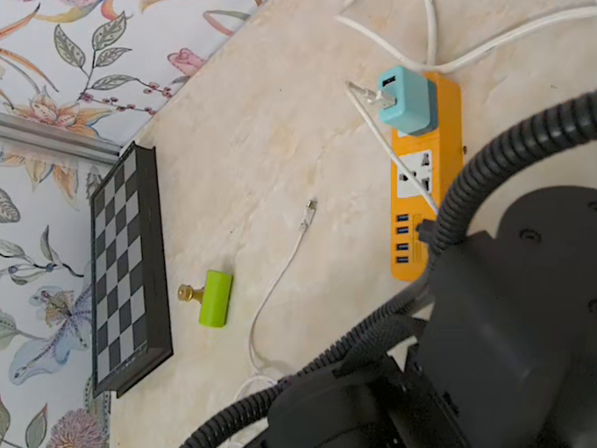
Could you estimate how far point [316, 307] is from the camera? Give it in cm. -> 58.2 centimetres.
Distance between point [93, 315] and point [316, 307] please
Give it in cm. -> 45.9 centimetres.
what is distance between point [379, 435] and point [39, 345]
Give it in cm. -> 82.9 centimetres.
Work out how far point [481, 60] is from the camera's viewpoint. Give it in cm. -> 47.6 centimetres.
Checking: how far is point [379, 435] from my camera right now? Give it in cm. -> 19.8 centimetres.
Which one is closer up, point [466, 186] or point [93, 315]? -> Point [466, 186].
